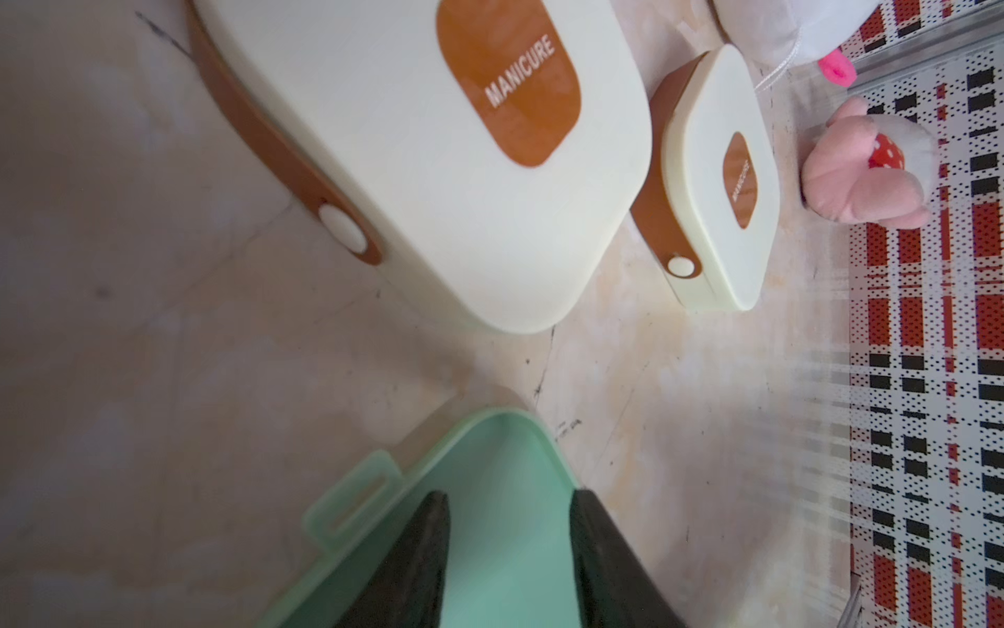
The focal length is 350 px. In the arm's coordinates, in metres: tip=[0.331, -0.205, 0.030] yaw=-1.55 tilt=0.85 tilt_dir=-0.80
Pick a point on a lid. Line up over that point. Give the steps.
Lid: pixel (505, 542)
Going straight down, the gripper lands at: (481, 495)
Gap right in the picture ≈ 0.010 m
Gap up in the picture ≈ -0.016 m
Picture right, in the arm's axes = (cos(yaw), sin(yaw)) = (cos(-1.55), sin(-1.55)) = (0.021, -1.000)
Picture up, in the arm's axes = (-sin(yaw), cos(yaw)) = (1.000, 0.021)
Move = gap right × picture right + gap up × picture up = 0.010 × (0.021, -1.000) + (-0.016) × (1.000, 0.021) = (-0.016, -0.010) m
Target = tip + move = (0.331, -0.205) + (-0.016, -0.010) = (0.315, -0.215) m
Length of the move = √((-0.016)² + (-0.010)²) = 0.019 m
Already lined up (within 0.02 m)? 0.019 < 0.02, so yes
